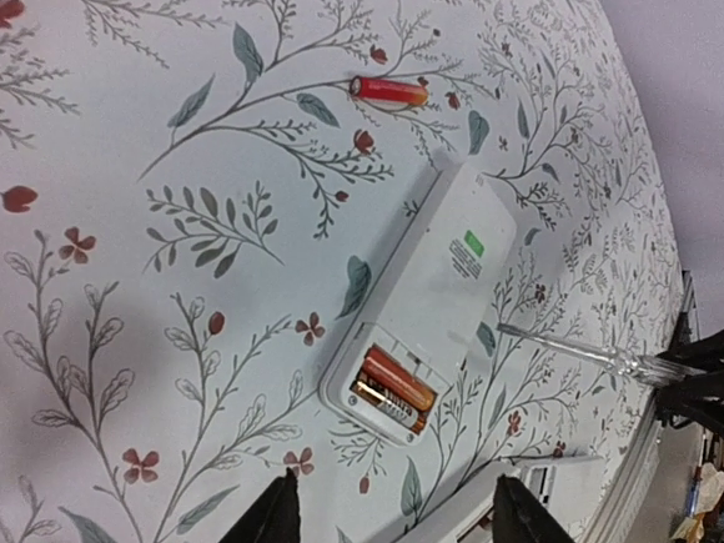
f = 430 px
gripper has to go right for the orange-red battery near x=362, y=88?
A) Yes
B) No
B)
Determine if the end effector, advanced 7 cm along its pointing direction, would still be short of the orange-red battery near x=362, y=88.
A) Yes
B) No
A)
How far off is the orange battery near x=381, y=367 from the hand's fingertips?
A) 5 cm
B) 8 cm
B)
What vertical offset, in the gripper frame, lies between the orange-red battery near x=362, y=88 and the gripper's approach axis?
A) 9 cm down
B) 9 cm up
B)
